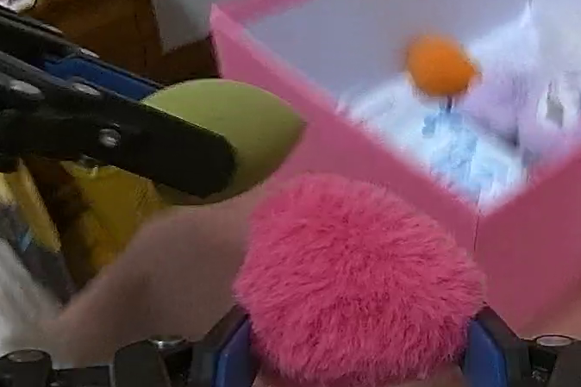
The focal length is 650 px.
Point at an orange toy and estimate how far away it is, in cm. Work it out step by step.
Pixel: (441, 69)
Endpoints: (414, 84), (462, 48)
Size in pixels = √((462 - 414)² + (84 - 48)²) = 60 px
Physical size ≈ 4.1 cm
Distance from the camera = focal length × physical size / size in pixels = 650 × 4.1 / 60 = 44.4 cm
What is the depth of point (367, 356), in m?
0.126
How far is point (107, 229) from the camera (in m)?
1.247
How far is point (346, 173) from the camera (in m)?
0.274
